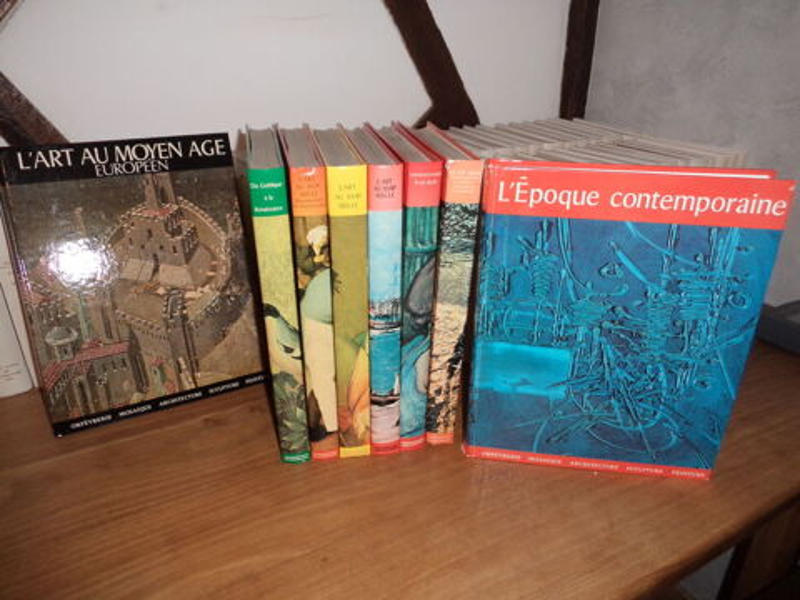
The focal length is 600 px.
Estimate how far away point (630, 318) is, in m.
0.544
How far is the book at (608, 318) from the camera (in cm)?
56.0
